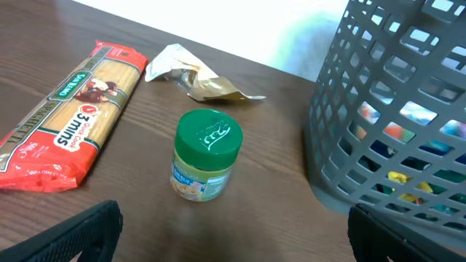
the pale wrapper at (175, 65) lateral position vs fingertips (mm): left: 101
end effector lateral offset to the green-lidded jar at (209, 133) (mm): left: 24
the green-lidded jar observed depth (mm): 227
the long red pasta packet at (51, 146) depth from viewpoint (mm): 233
